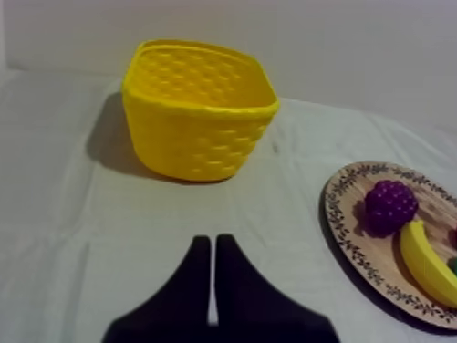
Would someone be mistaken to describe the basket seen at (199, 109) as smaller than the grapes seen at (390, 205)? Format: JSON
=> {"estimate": "yes"}
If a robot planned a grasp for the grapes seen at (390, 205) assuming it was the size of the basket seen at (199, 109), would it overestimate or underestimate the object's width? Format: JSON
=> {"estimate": "overestimate"}
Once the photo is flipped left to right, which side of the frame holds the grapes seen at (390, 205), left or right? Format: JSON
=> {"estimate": "left"}
